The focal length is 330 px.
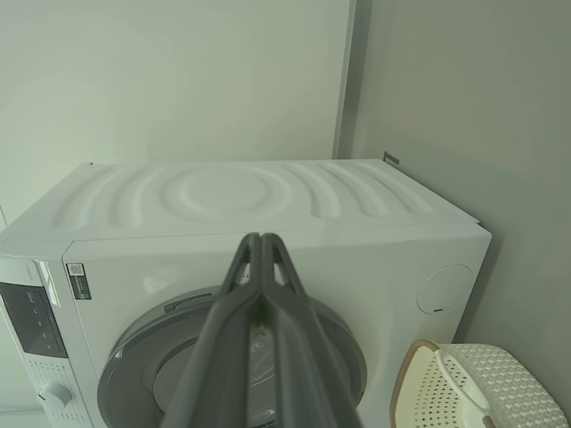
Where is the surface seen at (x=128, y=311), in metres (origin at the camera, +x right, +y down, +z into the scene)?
(-0.239, 0.149, 0.476)

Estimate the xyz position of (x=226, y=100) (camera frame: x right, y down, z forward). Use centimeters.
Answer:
(-18.2, -34.4, 102.4)

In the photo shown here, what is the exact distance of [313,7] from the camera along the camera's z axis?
100.8 cm

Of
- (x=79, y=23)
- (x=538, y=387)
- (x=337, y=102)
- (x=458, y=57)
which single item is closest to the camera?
(x=538, y=387)

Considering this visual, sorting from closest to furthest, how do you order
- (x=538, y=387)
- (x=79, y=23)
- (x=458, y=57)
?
(x=538, y=387)
(x=458, y=57)
(x=79, y=23)

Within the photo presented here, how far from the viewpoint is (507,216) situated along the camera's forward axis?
556 millimetres

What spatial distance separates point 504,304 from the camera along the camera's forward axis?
1.802 feet

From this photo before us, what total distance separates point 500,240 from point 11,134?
47.85 inches

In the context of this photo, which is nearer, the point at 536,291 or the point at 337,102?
the point at 536,291

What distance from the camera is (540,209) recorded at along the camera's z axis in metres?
0.51

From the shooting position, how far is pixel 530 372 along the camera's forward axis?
19.60 inches

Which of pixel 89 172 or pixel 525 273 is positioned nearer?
pixel 525 273

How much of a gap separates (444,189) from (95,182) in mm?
723

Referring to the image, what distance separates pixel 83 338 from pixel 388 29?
0.98 meters

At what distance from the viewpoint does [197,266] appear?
48.1 cm

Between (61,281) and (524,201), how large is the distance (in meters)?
0.69

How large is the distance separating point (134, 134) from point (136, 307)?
679 mm

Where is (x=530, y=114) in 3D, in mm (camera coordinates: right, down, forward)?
(356, -145, 530)

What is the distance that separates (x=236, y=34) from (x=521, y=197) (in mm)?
819

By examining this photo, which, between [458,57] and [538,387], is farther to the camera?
[458,57]

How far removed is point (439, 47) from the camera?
0.73m

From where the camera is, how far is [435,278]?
0.59 meters

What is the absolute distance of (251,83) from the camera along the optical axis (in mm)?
1028
